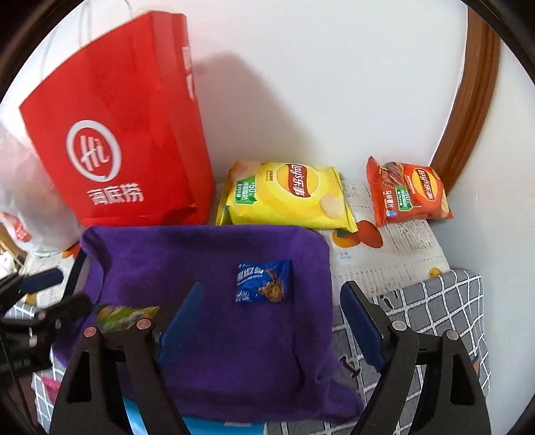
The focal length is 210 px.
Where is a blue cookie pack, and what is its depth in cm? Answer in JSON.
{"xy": [264, 280], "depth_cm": 21.8}
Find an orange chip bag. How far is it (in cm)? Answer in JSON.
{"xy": [406, 195], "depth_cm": 28.6}
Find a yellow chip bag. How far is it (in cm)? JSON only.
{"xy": [288, 193], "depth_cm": 26.8}
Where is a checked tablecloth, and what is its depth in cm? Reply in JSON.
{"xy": [434, 301], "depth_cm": 20.7}
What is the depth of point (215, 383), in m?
0.16
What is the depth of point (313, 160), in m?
0.33
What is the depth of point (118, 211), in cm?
22.1
